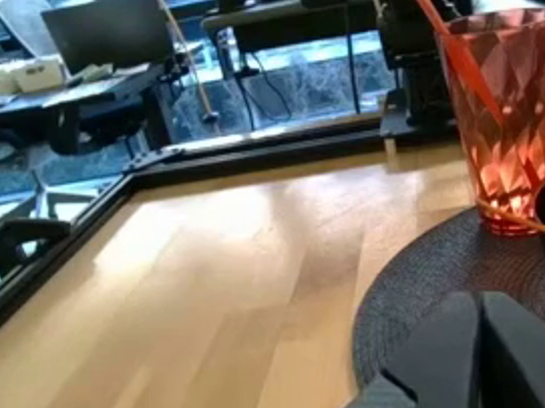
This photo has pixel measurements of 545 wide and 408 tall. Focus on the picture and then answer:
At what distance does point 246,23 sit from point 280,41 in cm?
6.2

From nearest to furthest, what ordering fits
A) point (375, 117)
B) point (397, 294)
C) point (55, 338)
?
point (397, 294) < point (55, 338) < point (375, 117)

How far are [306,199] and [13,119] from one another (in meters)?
1.896

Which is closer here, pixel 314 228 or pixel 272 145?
pixel 314 228

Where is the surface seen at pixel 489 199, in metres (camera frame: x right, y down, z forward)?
(0.172, -0.003, 0.496)

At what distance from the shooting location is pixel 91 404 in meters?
0.445

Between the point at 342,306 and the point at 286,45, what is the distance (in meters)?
0.734

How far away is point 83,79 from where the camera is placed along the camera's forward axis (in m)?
2.424

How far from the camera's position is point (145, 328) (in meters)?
0.524

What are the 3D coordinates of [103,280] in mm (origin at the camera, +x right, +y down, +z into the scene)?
(-148, 70, 639)

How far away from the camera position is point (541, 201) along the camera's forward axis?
16.38 inches

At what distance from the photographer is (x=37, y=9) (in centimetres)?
270.7

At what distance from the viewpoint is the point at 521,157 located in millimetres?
466

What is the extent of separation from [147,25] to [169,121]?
368 mm

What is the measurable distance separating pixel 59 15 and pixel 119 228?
6.153 feet

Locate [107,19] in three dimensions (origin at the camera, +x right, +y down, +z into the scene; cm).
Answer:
(-54.3, -63.3, 240.5)

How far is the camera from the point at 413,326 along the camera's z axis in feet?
1.354

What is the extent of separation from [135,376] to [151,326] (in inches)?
2.55

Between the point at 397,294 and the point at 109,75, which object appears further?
the point at 109,75

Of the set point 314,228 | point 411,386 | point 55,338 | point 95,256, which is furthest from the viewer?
point 95,256

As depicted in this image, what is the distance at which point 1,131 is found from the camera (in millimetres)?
2724

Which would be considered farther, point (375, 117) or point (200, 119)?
point (200, 119)

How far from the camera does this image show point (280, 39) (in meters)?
1.118
